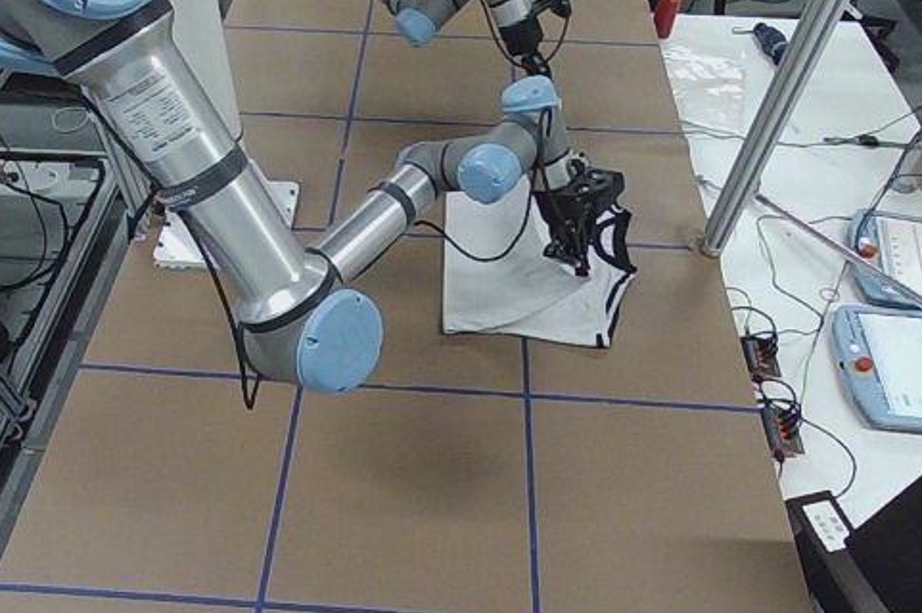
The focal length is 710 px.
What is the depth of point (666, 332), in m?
1.33
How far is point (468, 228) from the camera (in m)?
1.48
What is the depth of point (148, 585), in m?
1.04
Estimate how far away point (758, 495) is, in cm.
112.6
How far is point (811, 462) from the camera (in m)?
1.28
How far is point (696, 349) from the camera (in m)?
1.30
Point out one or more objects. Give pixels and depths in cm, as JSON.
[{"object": "aluminium frame post", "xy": [802, 73], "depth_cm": 111.3}]
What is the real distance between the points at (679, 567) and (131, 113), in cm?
93.2
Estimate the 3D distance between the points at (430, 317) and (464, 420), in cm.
24.3
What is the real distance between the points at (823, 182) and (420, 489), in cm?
137.5
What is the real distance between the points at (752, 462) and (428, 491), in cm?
53.6
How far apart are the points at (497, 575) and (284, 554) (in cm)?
32.0
